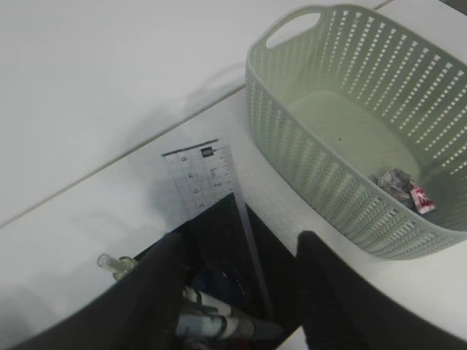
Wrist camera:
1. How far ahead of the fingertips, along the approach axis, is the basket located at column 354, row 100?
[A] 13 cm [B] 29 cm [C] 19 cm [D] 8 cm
[B]
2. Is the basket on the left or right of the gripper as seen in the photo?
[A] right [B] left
[A]
